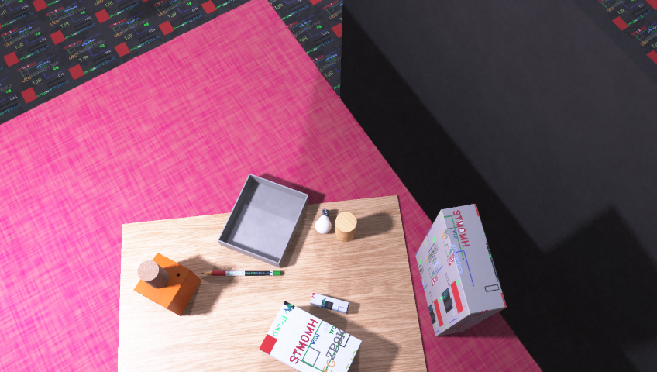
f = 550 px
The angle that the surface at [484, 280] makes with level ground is 0 deg.
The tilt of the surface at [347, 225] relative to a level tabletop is 0 deg.
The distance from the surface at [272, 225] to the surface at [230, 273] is 10 centimeters.
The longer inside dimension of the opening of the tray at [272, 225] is 12 centimeters.
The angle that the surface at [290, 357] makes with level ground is 0 deg.
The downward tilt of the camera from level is 68 deg.
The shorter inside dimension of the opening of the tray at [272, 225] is 10 centimeters.
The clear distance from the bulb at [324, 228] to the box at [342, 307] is 10 centimeters.
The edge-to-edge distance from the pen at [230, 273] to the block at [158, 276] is 1 centimeter.
